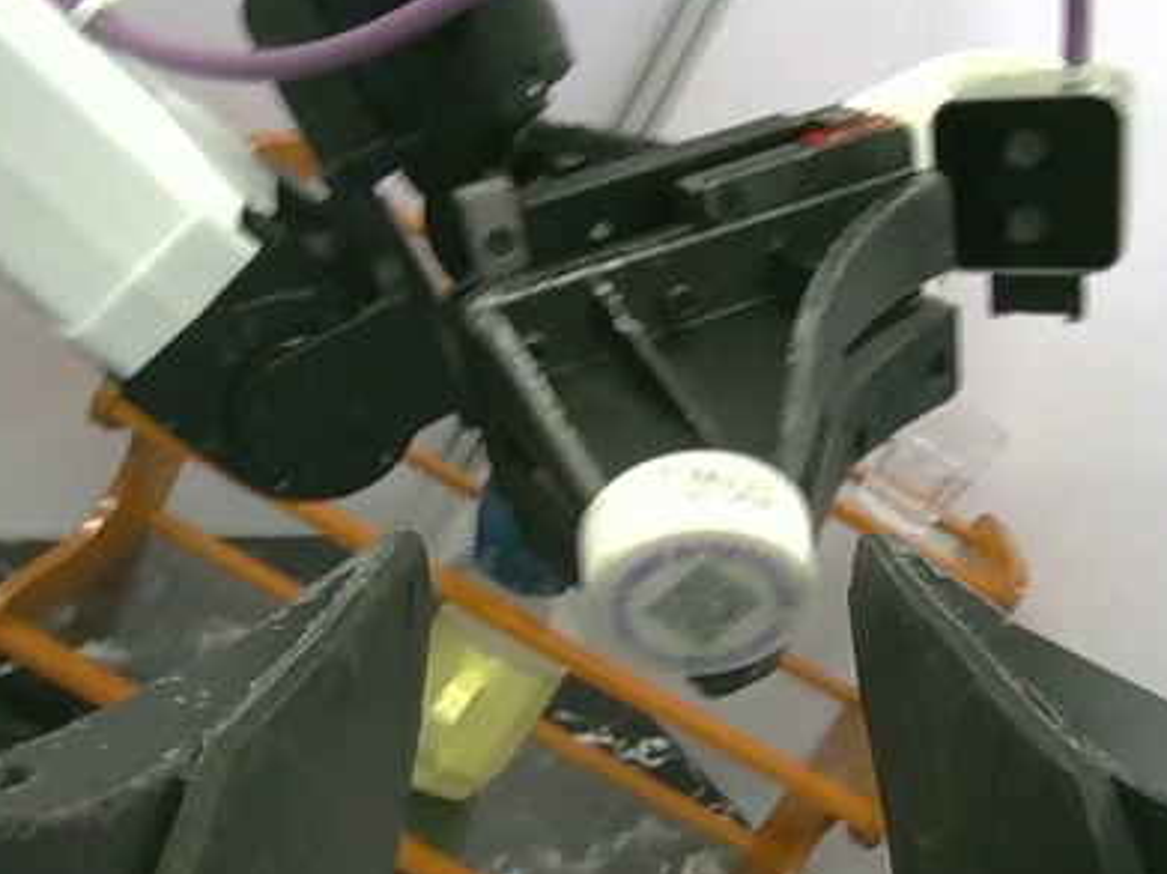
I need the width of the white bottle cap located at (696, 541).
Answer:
Roughly 2.9 cm.
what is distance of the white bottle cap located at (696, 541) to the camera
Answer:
Maybe 14.3 cm.
